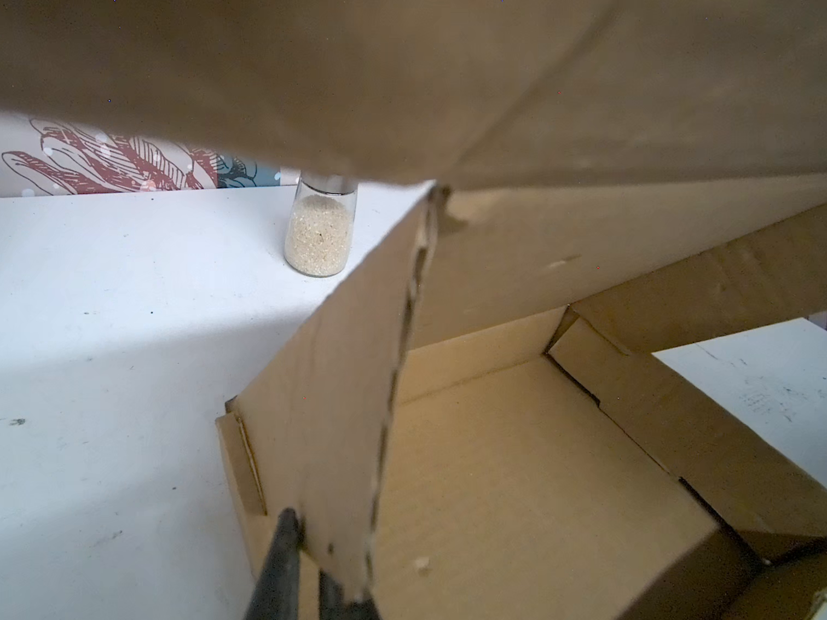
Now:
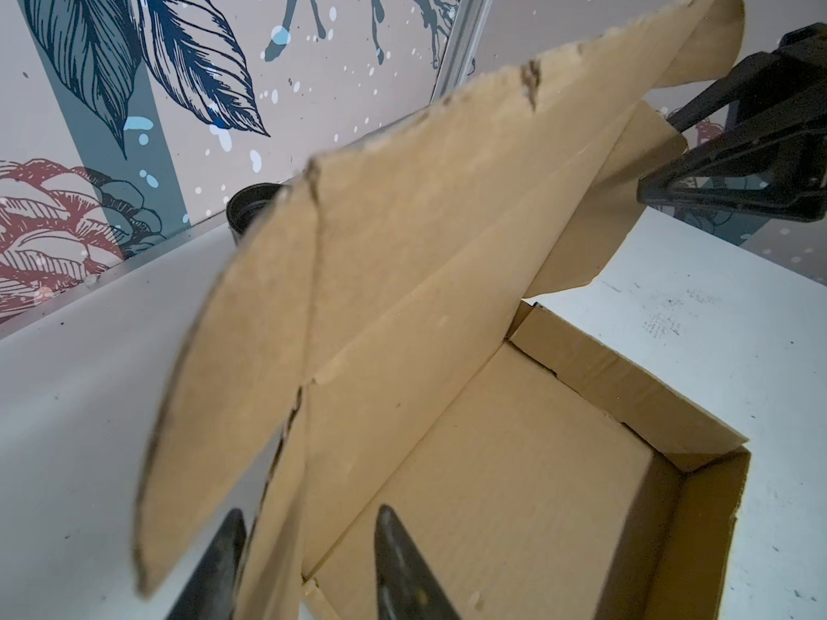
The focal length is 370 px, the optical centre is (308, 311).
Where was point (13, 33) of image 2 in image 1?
out of view
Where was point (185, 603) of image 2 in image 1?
on the gripper
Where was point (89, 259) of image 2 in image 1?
[192, 173]
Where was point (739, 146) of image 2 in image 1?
moved
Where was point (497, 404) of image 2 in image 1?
[521, 383]
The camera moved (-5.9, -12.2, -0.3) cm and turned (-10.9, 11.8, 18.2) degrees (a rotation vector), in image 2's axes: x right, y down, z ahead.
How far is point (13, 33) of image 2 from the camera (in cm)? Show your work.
In image 1: out of view, so can't triangulate
Depth by eye ≈ 26.7 cm
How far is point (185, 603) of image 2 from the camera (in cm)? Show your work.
In image 1: it moves with the camera, so can't triangulate
Depth by eye ≈ 6.5 cm
